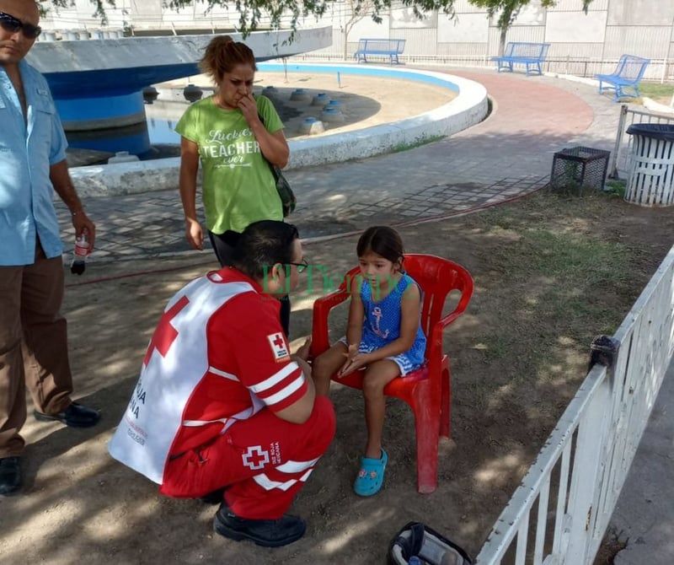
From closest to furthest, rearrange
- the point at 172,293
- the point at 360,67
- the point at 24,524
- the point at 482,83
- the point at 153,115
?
the point at 24,524, the point at 172,293, the point at 153,115, the point at 482,83, the point at 360,67

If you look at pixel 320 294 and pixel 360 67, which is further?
pixel 360 67

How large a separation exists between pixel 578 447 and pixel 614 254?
4.07 metres

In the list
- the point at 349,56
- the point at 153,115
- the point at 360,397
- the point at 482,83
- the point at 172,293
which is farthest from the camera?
the point at 349,56

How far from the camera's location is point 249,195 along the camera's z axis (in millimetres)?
3213

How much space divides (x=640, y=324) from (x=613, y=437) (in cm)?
43

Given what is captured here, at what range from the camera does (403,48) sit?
28.0 meters

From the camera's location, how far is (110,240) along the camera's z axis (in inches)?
247

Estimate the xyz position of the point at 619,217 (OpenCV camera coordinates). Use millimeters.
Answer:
(2932, -677, 6531)

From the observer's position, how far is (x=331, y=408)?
8.29 ft

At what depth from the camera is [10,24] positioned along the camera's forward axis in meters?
2.48

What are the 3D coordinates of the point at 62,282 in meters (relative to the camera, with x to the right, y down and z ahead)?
(-1.33, 0.00, 3.05)

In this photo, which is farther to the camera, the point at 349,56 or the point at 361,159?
the point at 349,56

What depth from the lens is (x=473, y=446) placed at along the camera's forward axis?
3.11m

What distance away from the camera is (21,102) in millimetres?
2672

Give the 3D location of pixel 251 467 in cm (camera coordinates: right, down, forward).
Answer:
(-32, 68, 233)

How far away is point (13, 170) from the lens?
2625mm

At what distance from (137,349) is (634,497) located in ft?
9.72

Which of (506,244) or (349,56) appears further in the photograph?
(349,56)

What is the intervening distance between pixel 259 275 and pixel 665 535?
1984 millimetres

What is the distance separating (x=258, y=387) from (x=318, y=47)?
14.6m

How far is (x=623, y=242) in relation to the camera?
580cm

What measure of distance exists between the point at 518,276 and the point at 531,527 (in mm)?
2740
